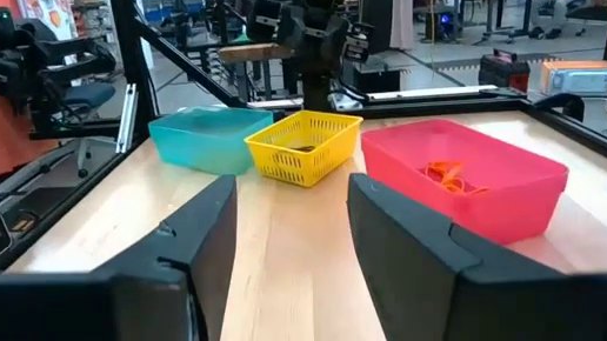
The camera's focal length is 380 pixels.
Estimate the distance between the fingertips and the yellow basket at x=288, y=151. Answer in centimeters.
It measures 38.4 cm.

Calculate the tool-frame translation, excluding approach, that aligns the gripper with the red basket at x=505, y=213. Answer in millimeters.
Shift 213 mm right and 131 mm down.

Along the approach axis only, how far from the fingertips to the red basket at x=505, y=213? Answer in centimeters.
About 19.4 cm, forward only.

